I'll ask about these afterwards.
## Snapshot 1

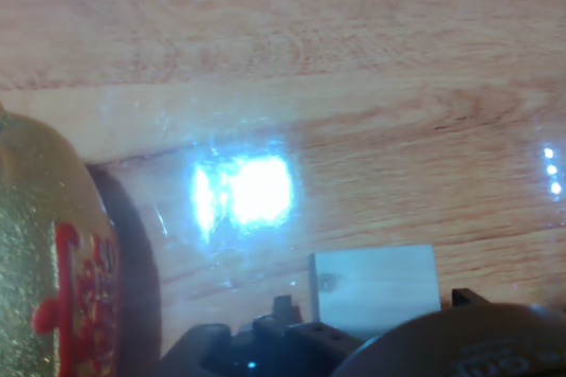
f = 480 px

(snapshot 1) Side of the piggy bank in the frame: left.
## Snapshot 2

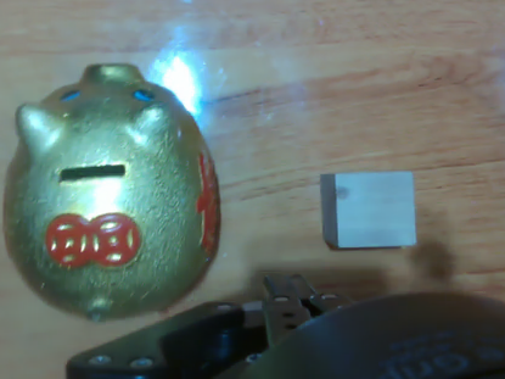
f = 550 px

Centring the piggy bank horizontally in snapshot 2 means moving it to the right.
